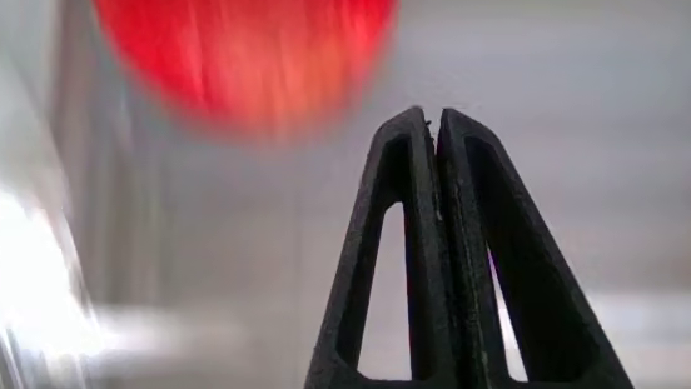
(1) Could you estimate how far the point at (601,205) is from the camera? Use inches. Reply in plain English.
Solution: Measured from the camera, the point at (601,205) is 10.0 inches away.
(2) Determine whether the point at (480,61) is located at a distance greater than 6 inches from the camera.
Solution: yep
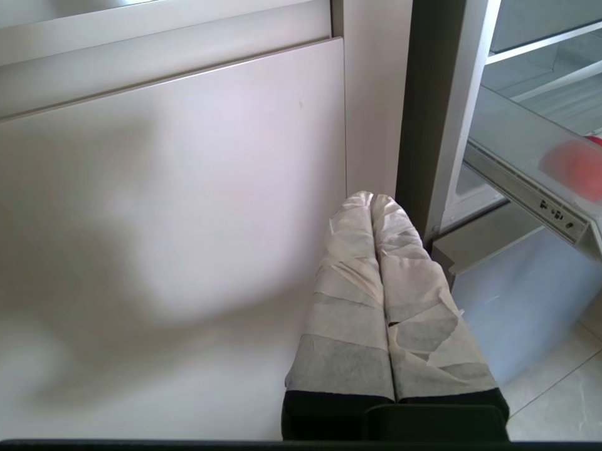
(3) Could you estimate how far the point at (431,215) is from the camera? Use inches. Reply in plain English.
Solution: Measured from the camera, the point at (431,215) is 20.2 inches away.
(4) Determine whether the point at (216,309) is located at a distance greater than 8 inches from the camera.
Solution: yep
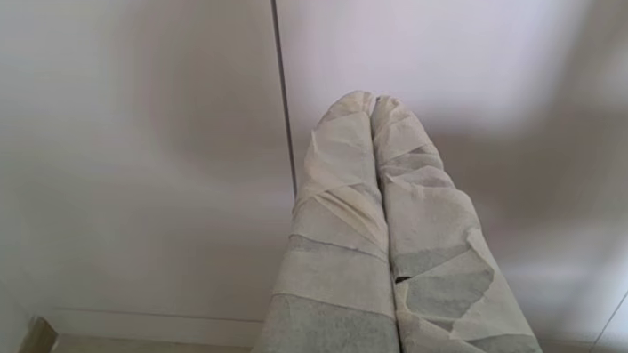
(5) Could you estimate how far the cabinet doors @ (104,42) is from the camera? Use inches. Reply in plain English.
Solution: Measured from the camera, the cabinet doors @ (104,42) is 21.4 inches away.
(6) Determine whether the point at (418,84) is located at a distance greater than 10 inches from the camera.
Solution: yep
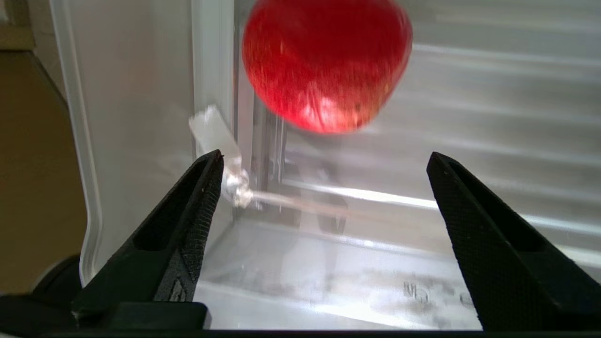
(7) Could you estimate how far the point at (400,26) is from the camera? Use inches. Reply in plain English.
Solution: Measured from the camera, the point at (400,26) is 5.4 inches away.
(8) Determine whether the point at (283,207) is located at a distance greater than 20 inches from the camera.
Solution: nope
